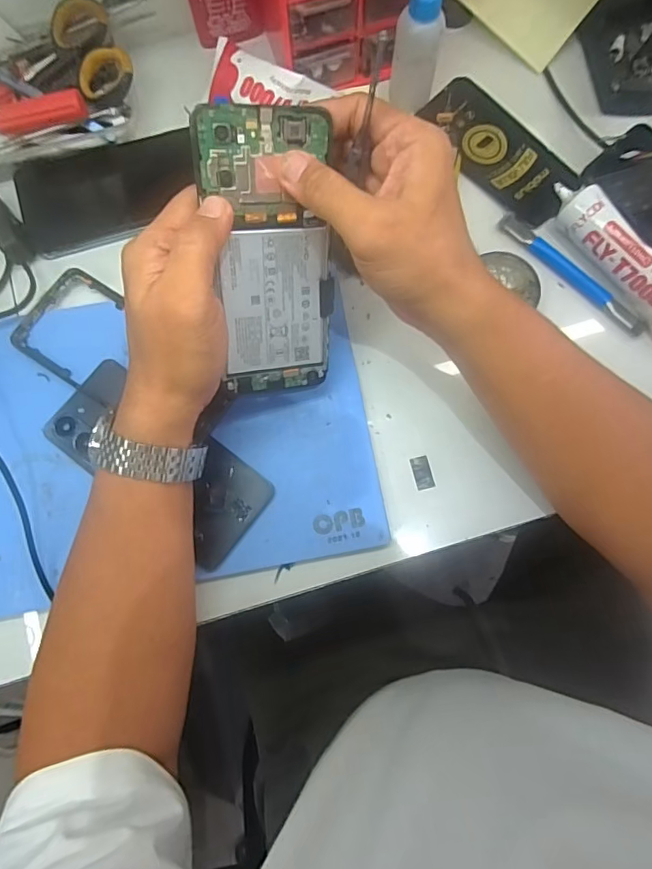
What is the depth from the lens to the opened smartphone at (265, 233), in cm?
29.9
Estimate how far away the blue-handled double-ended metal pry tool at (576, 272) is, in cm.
39.3
